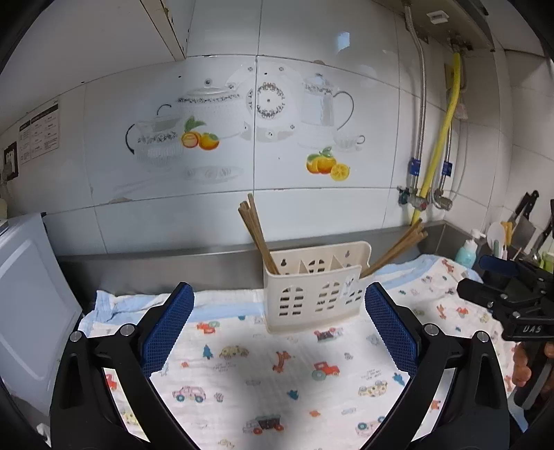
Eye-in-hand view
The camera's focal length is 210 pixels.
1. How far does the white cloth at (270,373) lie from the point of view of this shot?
27.4 centimetres
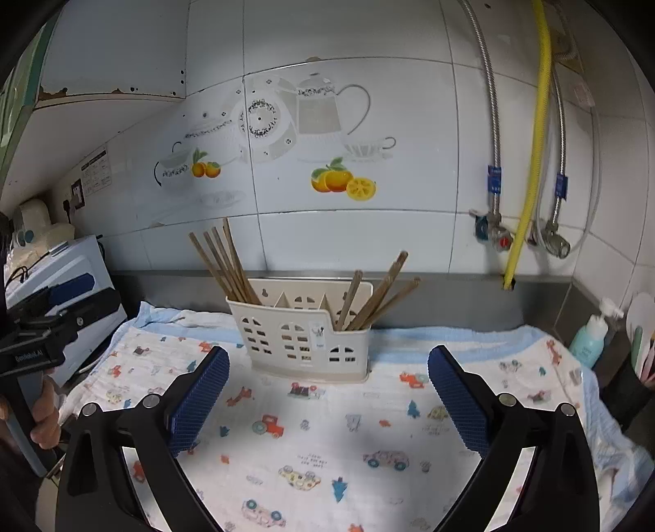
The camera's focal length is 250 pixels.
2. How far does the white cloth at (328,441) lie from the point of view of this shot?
27.3 centimetres
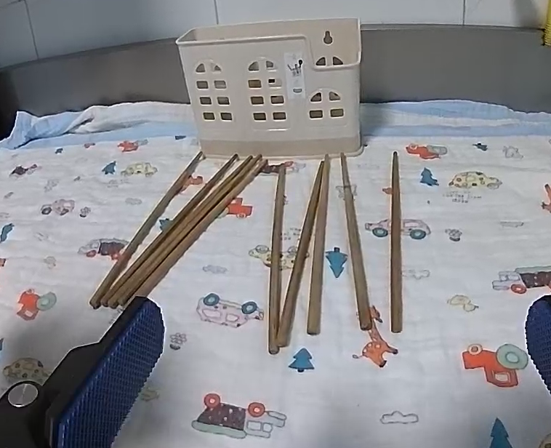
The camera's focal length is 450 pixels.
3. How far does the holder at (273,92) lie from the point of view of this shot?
45.2 centimetres
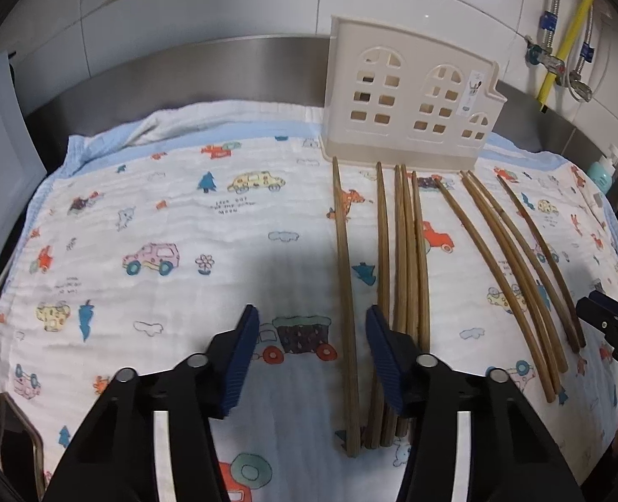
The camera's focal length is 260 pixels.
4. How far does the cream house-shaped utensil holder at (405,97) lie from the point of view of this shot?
18.2 centimetres
